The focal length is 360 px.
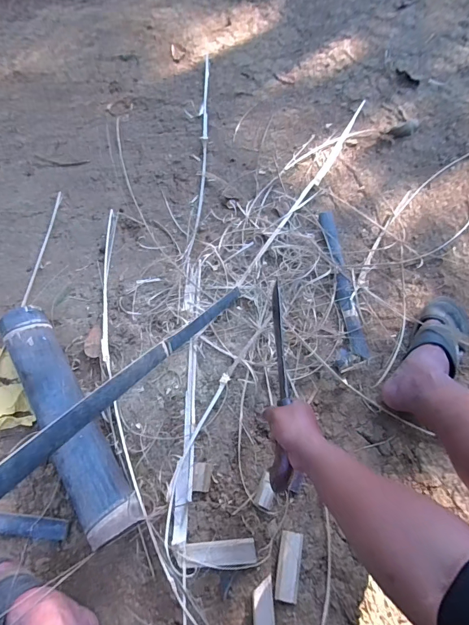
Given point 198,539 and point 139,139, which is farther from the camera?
point 139,139

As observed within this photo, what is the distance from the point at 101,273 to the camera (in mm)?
862

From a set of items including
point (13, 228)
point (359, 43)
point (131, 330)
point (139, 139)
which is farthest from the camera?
point (359, 43)

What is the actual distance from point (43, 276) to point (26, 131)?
0.537m

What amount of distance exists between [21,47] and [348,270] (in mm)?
1400

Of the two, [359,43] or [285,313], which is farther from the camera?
[359,43]

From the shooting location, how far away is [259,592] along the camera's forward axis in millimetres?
607

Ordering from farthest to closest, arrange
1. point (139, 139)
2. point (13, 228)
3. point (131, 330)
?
point (139, 139) > point (13, 228) > point (131, 330)

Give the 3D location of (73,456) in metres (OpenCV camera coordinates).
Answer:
(-0.277, 0.247, 0.623)

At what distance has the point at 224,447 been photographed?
709 millimetres

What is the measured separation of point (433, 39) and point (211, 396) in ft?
4.605

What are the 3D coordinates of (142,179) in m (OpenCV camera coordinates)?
(-0.253, -0.364, 0.991)

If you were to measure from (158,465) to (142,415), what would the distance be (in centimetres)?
10.1

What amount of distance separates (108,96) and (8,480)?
117.5 centimetres

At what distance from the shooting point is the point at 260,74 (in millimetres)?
1170

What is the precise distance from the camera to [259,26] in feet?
4.170

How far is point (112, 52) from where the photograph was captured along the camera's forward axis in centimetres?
123.5

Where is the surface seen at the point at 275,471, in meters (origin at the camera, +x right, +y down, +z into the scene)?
(0.064, 0.247, 0.562)

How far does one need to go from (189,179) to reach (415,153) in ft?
2.091

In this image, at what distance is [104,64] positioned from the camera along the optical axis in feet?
3.952

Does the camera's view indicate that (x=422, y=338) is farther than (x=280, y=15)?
No

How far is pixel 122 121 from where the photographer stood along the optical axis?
3.562 ft

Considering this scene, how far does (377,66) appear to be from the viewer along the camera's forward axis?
117.8 centimetres
